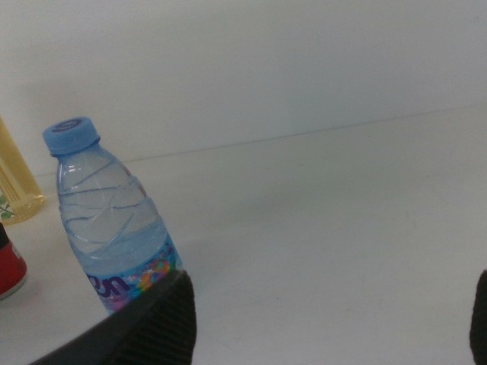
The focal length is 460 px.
1. State the distance between the gripper fingertips and the red can at column 6, row 268. Give it in meters. Round it. Tell me briefly.
Approximately 0.43 m.
